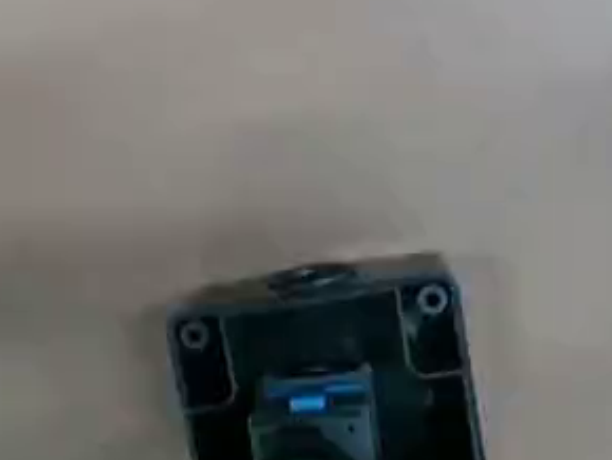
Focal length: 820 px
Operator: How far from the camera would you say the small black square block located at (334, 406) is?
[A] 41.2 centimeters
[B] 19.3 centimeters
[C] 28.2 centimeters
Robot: B
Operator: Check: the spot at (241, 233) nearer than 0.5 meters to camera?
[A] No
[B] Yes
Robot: B
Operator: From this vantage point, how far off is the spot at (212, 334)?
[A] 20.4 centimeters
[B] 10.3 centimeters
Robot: A
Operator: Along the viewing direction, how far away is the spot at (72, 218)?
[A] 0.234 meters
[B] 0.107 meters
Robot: A
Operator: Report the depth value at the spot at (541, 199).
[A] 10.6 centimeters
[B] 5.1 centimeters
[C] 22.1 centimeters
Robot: C
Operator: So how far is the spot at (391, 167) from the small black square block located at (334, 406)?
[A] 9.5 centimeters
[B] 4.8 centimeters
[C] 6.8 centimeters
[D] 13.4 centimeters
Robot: C
